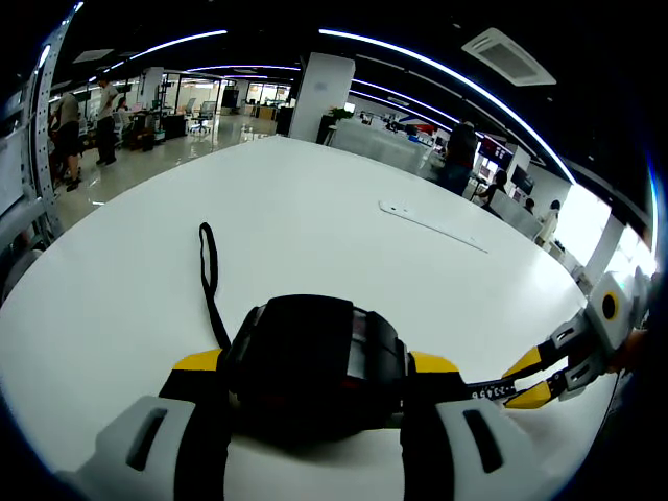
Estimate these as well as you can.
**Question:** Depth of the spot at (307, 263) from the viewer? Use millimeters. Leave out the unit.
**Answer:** 233

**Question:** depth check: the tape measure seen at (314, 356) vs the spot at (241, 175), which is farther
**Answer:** spot at (241, 175)

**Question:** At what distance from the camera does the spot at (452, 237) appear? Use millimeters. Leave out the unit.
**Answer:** 423

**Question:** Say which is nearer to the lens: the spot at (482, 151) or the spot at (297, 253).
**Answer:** spot at (297, 253)

